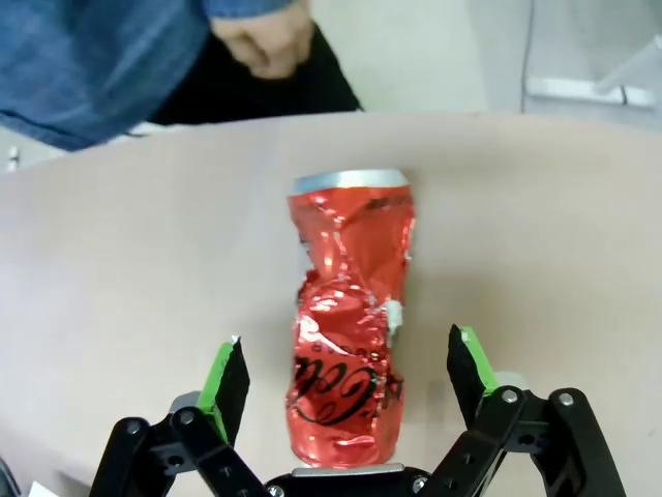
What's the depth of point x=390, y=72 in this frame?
101.7 centimeters
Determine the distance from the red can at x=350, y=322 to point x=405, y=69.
105.7 centimeters
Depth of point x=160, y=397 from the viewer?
22.1 centimeters
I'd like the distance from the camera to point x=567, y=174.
15.9 centimeters
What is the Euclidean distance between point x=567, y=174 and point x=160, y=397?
27.4 centimeters
